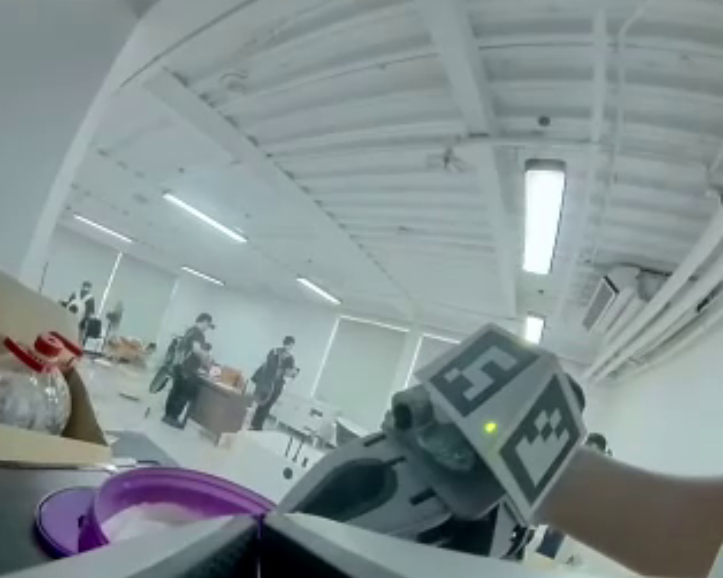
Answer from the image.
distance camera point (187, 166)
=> roughly 3.07 meters
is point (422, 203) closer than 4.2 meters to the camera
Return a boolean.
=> true
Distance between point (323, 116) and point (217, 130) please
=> roughly 0.75 meters
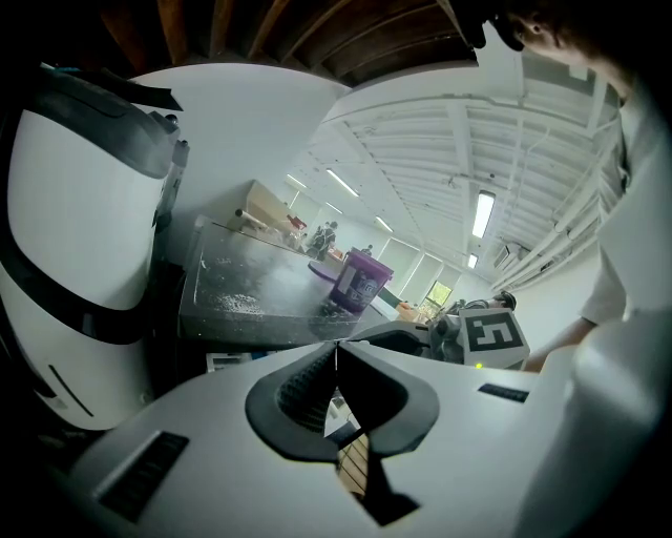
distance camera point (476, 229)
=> roughly 1.93 meters
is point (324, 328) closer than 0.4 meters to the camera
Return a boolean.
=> true
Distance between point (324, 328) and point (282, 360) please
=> roughly 0.24 meters
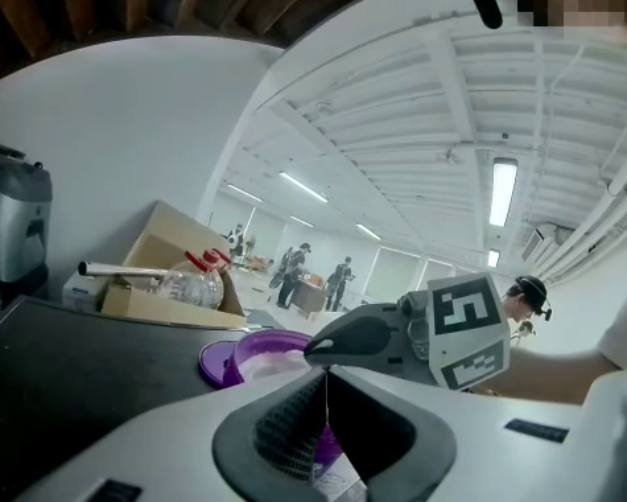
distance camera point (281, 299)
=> roughly 4.49 meters
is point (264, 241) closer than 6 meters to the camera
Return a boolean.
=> true
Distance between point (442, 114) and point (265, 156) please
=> roughly 3.08 meters
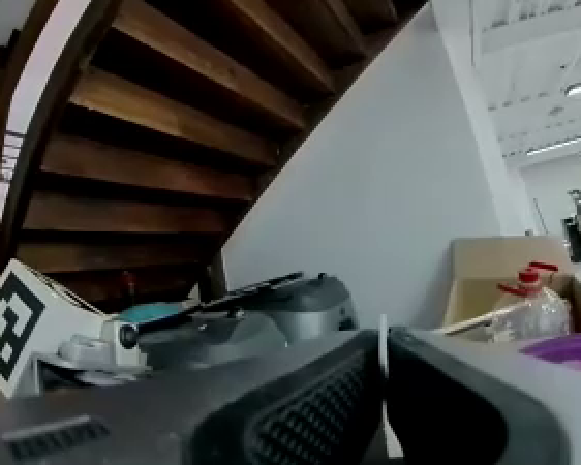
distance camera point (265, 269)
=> roughly 2.07 meters
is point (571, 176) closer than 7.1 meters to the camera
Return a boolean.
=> true
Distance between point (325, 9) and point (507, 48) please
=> roughly 1.58 meters
